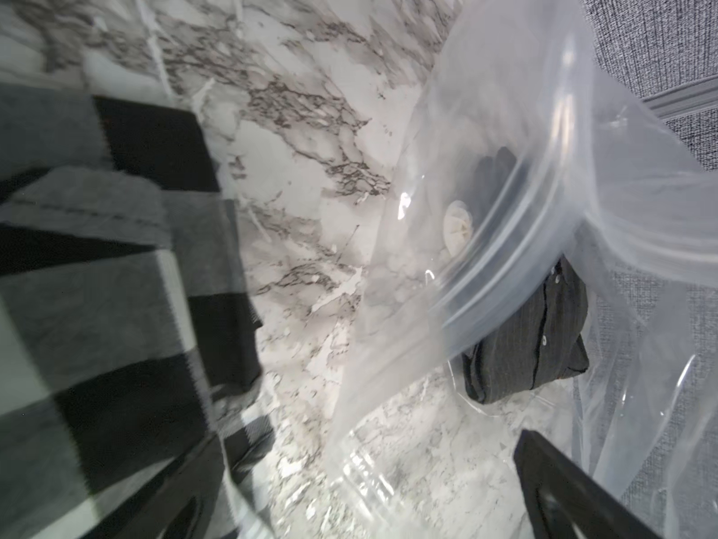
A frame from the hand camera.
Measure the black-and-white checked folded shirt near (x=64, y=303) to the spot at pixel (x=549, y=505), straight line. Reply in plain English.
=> Around 14.4 centimetres, point to point.
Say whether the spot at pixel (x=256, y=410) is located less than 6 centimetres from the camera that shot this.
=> nope
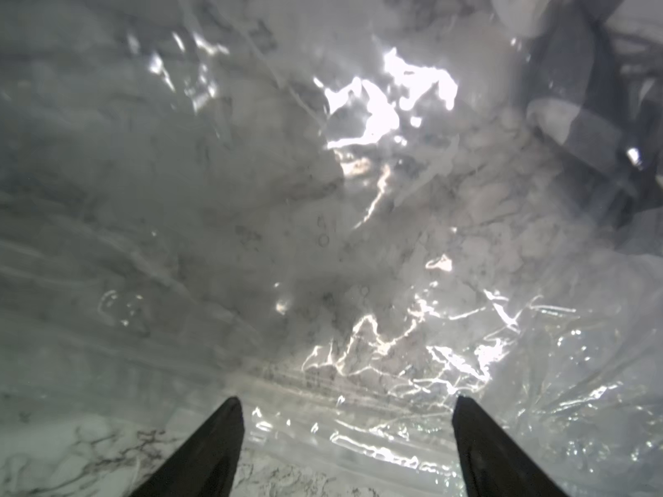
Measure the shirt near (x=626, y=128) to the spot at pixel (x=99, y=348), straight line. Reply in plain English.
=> Around 29.6 centimetres, point to point.
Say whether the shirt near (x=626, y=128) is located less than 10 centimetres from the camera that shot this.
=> nope
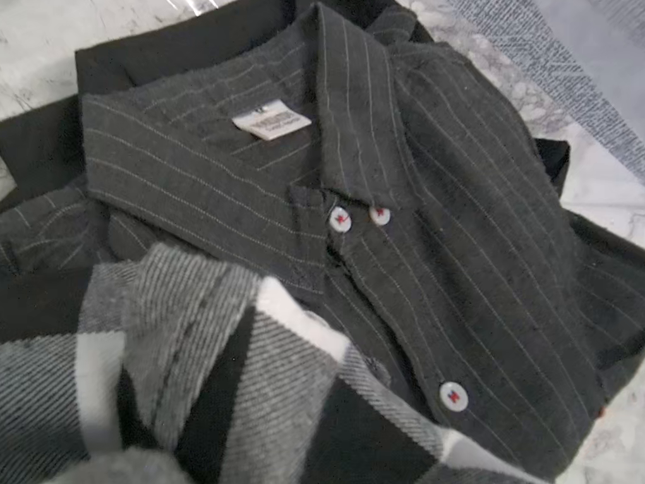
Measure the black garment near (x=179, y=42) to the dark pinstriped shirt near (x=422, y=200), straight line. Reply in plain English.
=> Around 13.2 centimetres, point to point.
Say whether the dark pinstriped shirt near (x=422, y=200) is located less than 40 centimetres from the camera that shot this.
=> yep
